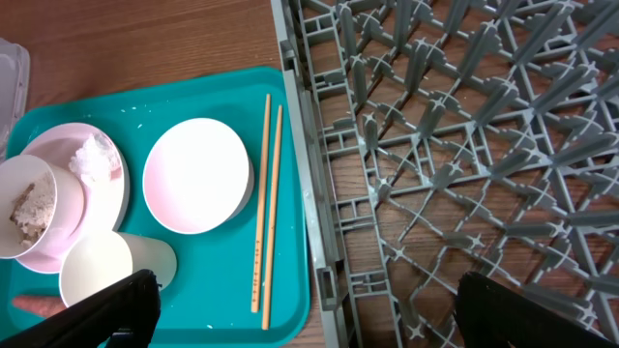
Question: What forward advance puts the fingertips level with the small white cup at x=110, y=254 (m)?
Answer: Around 0.155 m.

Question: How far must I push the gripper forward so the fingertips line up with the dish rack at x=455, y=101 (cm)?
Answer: Around 22.5 cm.

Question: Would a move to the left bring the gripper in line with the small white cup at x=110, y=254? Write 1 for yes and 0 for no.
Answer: 1

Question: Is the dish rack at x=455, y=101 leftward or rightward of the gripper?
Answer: Right.

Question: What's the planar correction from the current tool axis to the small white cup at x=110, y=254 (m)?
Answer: 0.180 m left / 0.115 m down.

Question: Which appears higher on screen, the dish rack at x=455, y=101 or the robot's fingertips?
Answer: The dish rack at x=455, y=101.

